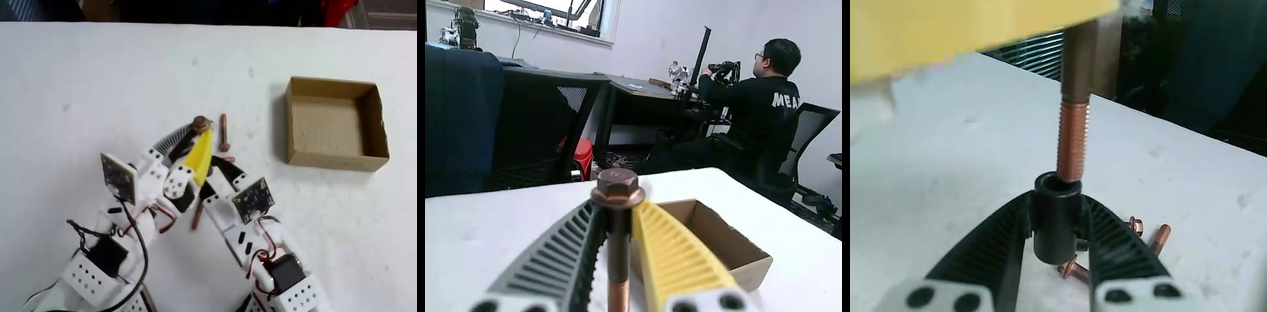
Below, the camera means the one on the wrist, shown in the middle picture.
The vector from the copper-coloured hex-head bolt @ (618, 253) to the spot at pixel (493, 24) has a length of 225 cm.
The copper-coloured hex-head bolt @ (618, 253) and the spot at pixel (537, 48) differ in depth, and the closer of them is the copper-coloured hex-head bolt @ (618, 253).
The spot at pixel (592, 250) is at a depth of 10 cm.
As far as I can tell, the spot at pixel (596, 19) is 228 cm from the camera.
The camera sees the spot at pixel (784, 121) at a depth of 136 cm.
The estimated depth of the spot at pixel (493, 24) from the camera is 195 cm.
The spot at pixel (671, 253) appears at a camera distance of 9 cm.
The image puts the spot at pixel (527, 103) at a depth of 57 cm.
